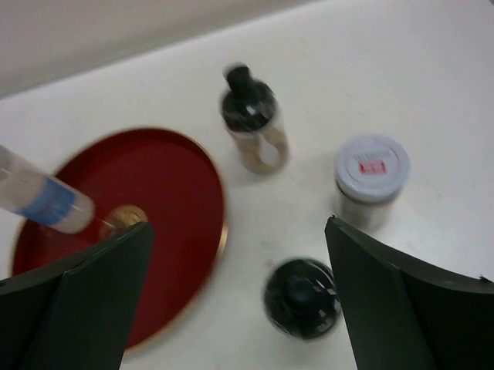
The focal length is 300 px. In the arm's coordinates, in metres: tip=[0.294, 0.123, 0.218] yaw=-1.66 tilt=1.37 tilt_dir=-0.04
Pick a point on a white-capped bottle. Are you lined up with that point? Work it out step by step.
White-capped bottle: pixel (32, 193)
Spot straight below the gripper: (273, 269)
Gap right in the picture ~ -0.269 m
Gap up in the picture ~ 0.104 m
Picture right, in the arm's axes = (cos(yaw), sin(yaw)) = (cos(-1.66), sin(-1.66)) = (-0.089, -0.996)
Picture up, in the arm's axes = (-sin(yaw), cos(yaw)) = (0.996, -0.089)
Move = gap right * picture right + gap up * picture up = -0.269 * (-0.089, -0.996) + 0.104 * (0.996, -0.089) = (0.128, 0.259) m
Goal = tip + move = (0.294, 0.123) + (0.128, 0.259) = (0.422, 0.382) m
Length of the move = sqrt(0.128**2 + 0.259**2) = 0.289 m
Lined up (within 0.02 m)? 0.289 >= 0.02, so no
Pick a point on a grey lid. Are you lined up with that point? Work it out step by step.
Grey lid: pixel (373, 163)
Spot straight below the gripper: (273, 269)
Gap right in the picture ~ 0.090 m
Gap up in the picture ~ 0.087 m
Picture right, in the arm's axes = (cos(yaw), sin(yaw)) = (cos(-1.66), sin(-1.66)) = (-0.089, -0.996)
Picture up, in the arm's axes = (-sin(yaw), cos(yaw)) = (0.996, -0.089)
Move = gap right * picture right + gap up * picture up = 0.090 * (-0.089, -0.996) + 0.087 * (0.996, -0.089) = (0.079, -0.097) m
Goal = tip + move = (0.294, 0.123) + (0.079, -0.097) = (0.373, 0.026) m
Length of the move = sqrt(0.079**2 + (-0.097)**2) = 0.125 m
Lined up (within 0.02 m)? 0.125 >= 0.02, so no
